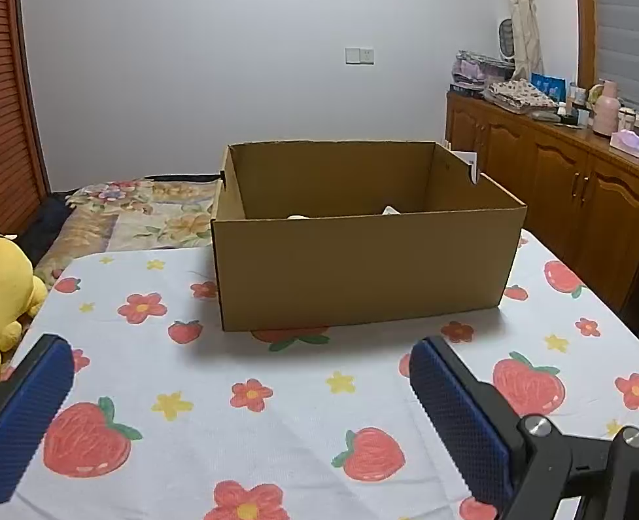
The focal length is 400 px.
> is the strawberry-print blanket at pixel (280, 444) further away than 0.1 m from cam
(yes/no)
Yes
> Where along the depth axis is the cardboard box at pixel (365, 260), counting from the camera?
Roughly 0.356 m
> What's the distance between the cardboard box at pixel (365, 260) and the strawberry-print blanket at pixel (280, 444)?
Roughly 0.171 m
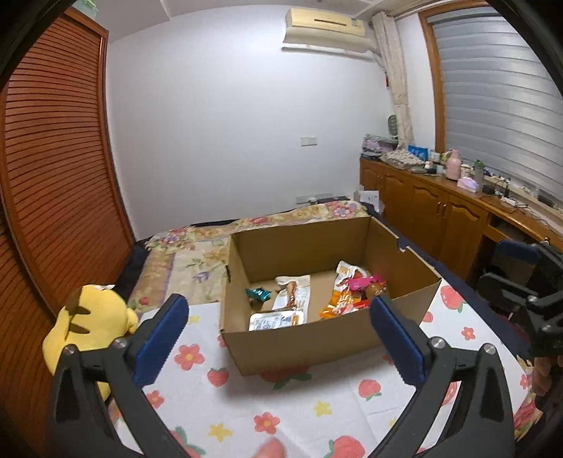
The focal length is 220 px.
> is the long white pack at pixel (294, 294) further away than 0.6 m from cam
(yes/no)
No
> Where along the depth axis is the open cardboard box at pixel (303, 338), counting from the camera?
Roughly 0.230 m
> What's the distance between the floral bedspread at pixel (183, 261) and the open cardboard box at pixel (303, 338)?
Roughly 0.920 m
